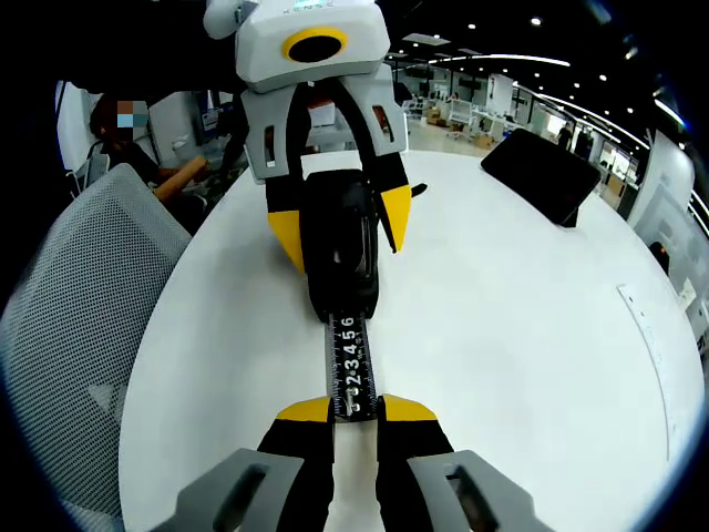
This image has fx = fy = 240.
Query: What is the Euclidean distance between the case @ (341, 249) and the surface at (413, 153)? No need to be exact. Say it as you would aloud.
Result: Four hundred forty-two millimetres
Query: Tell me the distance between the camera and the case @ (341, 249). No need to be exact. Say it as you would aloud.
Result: One hundred thirty-nine millimetres
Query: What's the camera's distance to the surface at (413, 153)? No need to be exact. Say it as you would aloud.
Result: Four hundred sixty-four millimetres
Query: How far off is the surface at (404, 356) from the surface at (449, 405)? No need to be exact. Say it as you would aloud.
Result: Forty-four millimetres
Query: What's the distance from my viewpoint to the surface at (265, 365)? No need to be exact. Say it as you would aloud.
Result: One hundred forty-six millimetres
